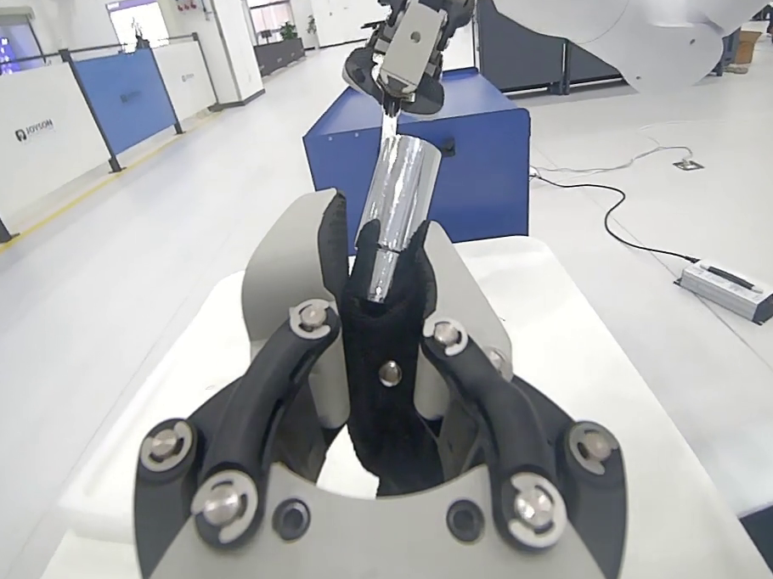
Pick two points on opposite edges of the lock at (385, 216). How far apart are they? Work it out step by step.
Physical span ≈ 1.8 cm
Edge pixels: (365, 211), (420, 226)
Span in pixels = √((420 - 365)² + (226 - 211)²) = 57 px
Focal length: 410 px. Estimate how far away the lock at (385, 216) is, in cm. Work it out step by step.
Depth = focal length · physical span / span in pixels = 410 · 1.8 / 57 = 12.9 cm
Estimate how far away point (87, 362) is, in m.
1.526
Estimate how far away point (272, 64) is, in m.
7.145
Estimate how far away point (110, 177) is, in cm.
391.3
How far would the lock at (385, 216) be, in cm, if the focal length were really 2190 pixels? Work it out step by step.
Depth = focal length · physical span / span in pixels = 2190 · 1.8 / 57 = 69.2 cm
